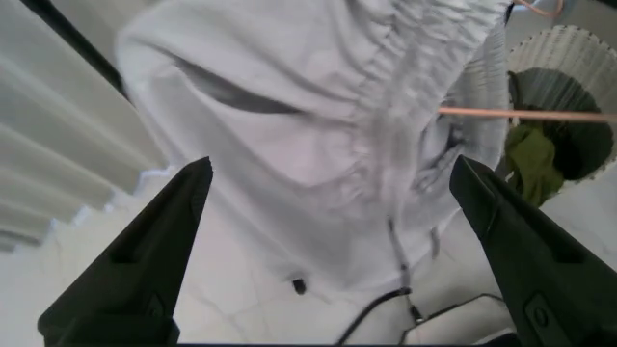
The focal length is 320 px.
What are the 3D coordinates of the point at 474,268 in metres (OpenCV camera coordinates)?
(0.593, 0.334, 1.095)

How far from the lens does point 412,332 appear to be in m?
1.005

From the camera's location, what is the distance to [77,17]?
89.4 cm

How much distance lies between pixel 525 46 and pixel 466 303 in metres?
0.848

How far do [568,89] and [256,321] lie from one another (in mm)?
1360

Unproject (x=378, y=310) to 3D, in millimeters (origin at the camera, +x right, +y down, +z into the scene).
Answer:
(253, 487, 1105)

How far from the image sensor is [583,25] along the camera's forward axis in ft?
4.448

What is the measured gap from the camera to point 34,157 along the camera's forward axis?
121.2cm

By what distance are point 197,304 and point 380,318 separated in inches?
28.47

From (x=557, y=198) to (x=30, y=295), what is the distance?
2277 millimetres

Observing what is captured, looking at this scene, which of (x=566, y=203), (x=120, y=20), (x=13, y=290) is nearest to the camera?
(x=120, y=20)

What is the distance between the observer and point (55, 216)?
150.0cm

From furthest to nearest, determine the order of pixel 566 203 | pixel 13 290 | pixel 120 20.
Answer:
pixel 13 290 → pixel 566 203 → pixel 120 20

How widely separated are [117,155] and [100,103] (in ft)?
1.138

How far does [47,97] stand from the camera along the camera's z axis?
3.492 feet

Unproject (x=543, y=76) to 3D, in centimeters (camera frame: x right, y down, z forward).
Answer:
(80.9, -33.6, 105.8)

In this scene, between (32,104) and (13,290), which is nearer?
(32,104)

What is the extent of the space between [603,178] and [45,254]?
2.430 metres

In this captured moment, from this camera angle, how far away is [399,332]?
41.91 inches

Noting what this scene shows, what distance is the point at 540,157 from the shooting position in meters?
0.740

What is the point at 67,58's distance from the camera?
3.134 feet

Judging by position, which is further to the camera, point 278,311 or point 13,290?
point 13,290

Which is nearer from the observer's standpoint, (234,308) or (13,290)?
(234,308)
